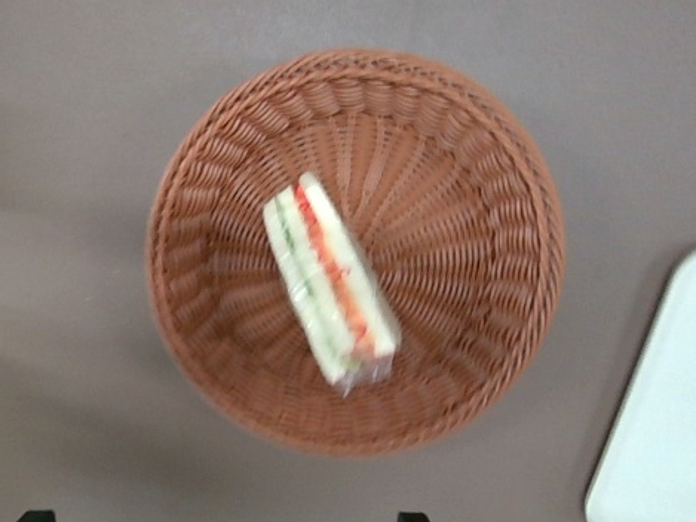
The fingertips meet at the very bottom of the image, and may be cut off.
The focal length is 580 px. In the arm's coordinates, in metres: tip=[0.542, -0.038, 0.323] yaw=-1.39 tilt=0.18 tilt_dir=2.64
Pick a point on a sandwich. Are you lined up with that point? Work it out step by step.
Sandwich: pixel (330, 283)
Spot straight below the gripper: (293, 312)
Offset right in the image ≈ 0.024 m
Offset up in the image ≈ 0.019 m
Image right, in the arm's axes = (cos(yaw), sin(yaw)) = (cos(-1.39), sin(-1.39)) = (0.180, -0.984)
Image up, in the arm's axes = (-sin(yaw), cos(yaw)) = (0.984, 0.180)
Move = offset right × image right + offset up × image up = 0.024 × (0.180, -0.984) + 0.019 × (0.984, 0.180) = (0.023, -0.020) m
Goal = tip + move = (0.542, -0.038) + (0.023, -0.020) = (0.565, -0.058) m
Length of the move = √(0.023² + (-0.020)²) = 0.030 m
Lined up (within 0.02 m)? 0.030 ≥ 0.02, so no
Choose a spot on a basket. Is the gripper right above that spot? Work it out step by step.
Basket: pixel (472, 196)
Spot straight below the gripper: (293, 312)
Offset right in the image ≈ 0.125 m
Offset up in the image ≈ 0.068 m
Image right, in the arm's axes = (cos(yaw), sin(yaw)) = (cos(-1.39), sin(-1.39)) = (0.180, -0.984)
Image up, in the arm's axes = (-sin(yaw), cos(yaw)) = (0.984, 0.180)
Move = offset right × image right + offset up × image up = 0.125 × (0.180, -0.984) + 0.068 × (0.984, 0.180) = (0.089, -0.111) m
Goal = tip + move = (0.542, -0.038) + (0.089, -0.111) = (0.631, -0.149) m
Length of the move = √(0.089² + (-0.111)²) = 0.142 m
Lined up (within 0.02 m)? 0.142 ≥ 0.02, so no
